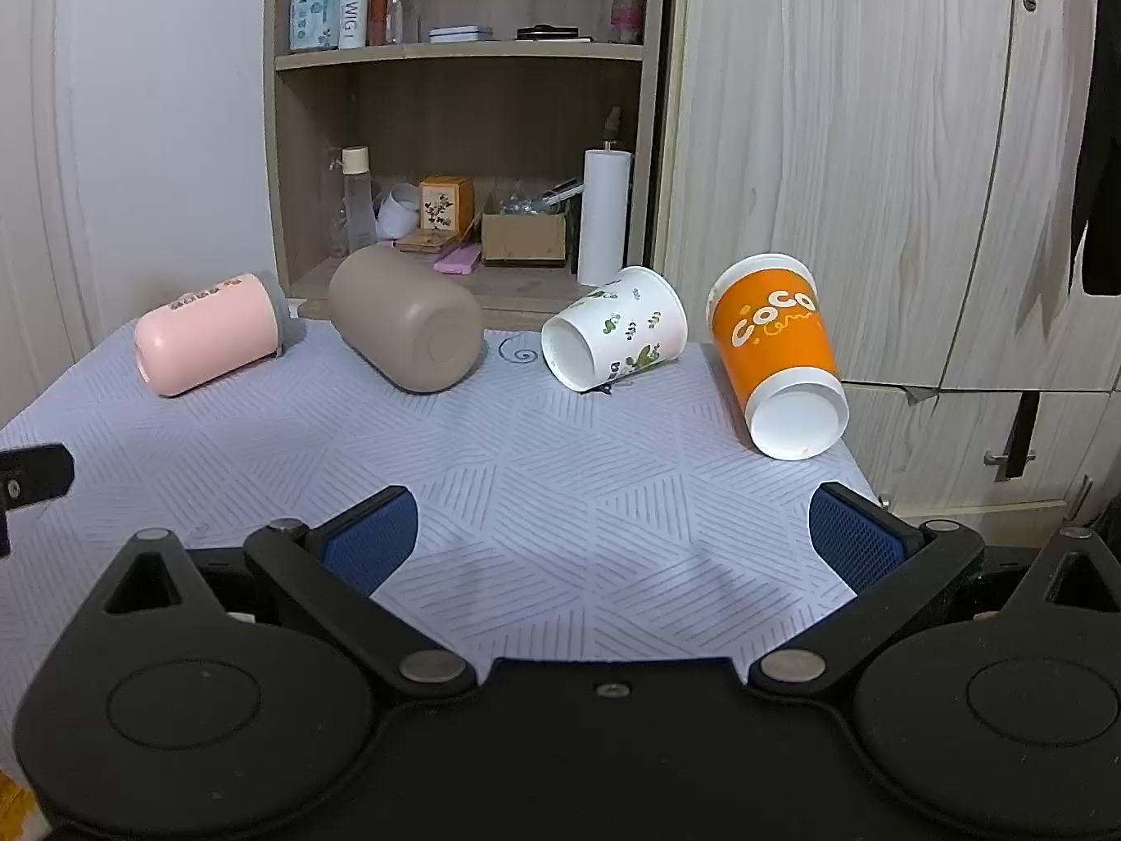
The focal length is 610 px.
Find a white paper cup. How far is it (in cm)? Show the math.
Pixel: (629, 326)
Endpoints: (542, 352), (680, 302)
Apparent span = √((680 - 542)² + (352 - 302)²) = 147 px
True span ≈ 9.9 cm
Depth = focal length × true span / apparent span = 610 × 9.9 / 147 = 41.1 cm
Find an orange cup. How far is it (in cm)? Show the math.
Pixel: (761, 311)
Endpoints: (727, 371), (829, 343)
Apparent span = √((829 - 727)² + (371 - 343)²) = 106 px
True span ≈ 6.6 cm
Depth = focal length × true span / apparent span = 610 × 6.6 / 106 = 38.0 cm
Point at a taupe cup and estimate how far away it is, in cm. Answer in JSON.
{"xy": [415, 322], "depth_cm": 35.1}
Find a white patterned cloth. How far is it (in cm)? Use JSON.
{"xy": [625, 526], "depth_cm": 28.9}
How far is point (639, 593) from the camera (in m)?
0.251
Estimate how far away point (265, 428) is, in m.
0.330
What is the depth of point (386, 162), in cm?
93.2
